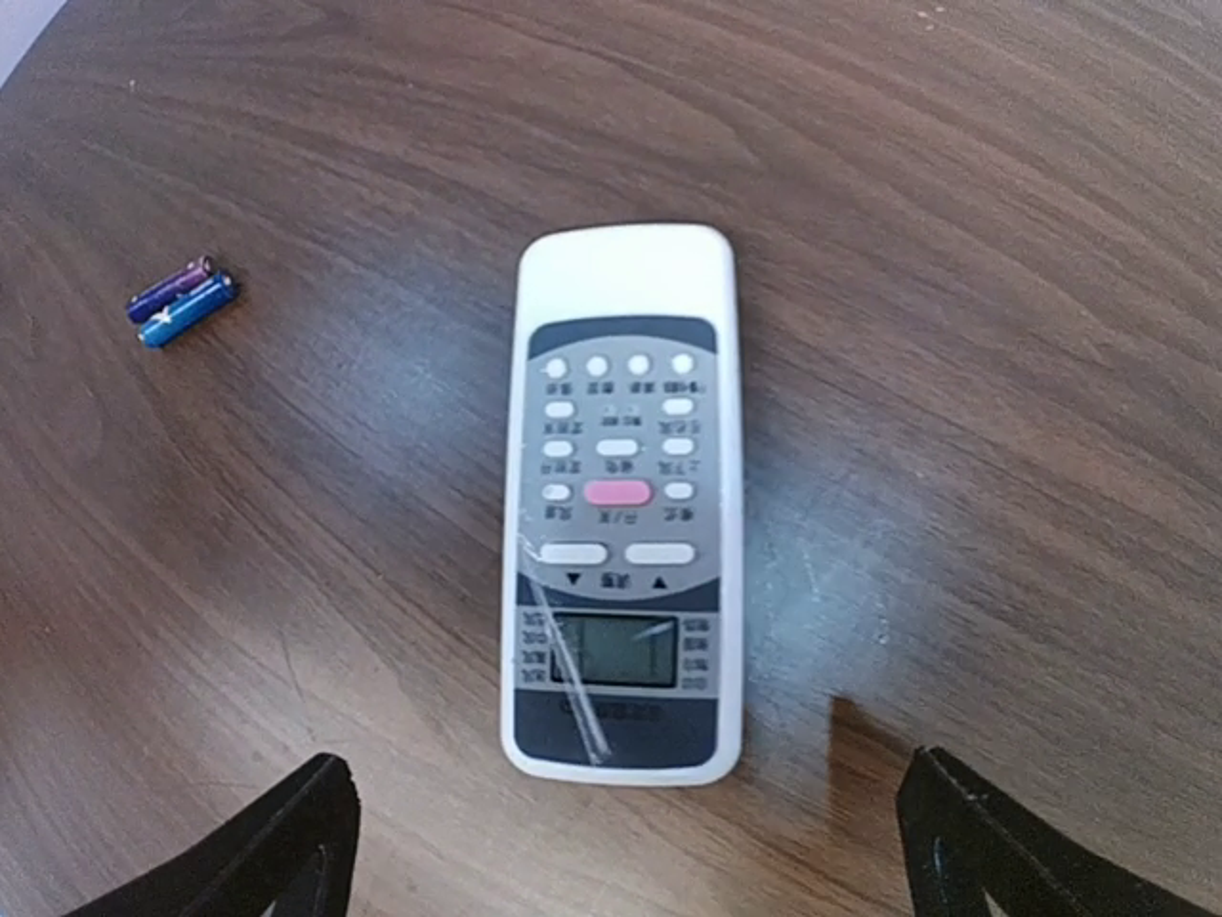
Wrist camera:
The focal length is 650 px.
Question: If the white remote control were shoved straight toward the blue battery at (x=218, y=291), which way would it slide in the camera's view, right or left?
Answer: Left

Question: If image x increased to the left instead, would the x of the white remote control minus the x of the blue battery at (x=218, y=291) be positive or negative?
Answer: Negative

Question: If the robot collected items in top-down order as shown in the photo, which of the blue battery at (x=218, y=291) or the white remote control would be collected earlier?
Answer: The blue battery

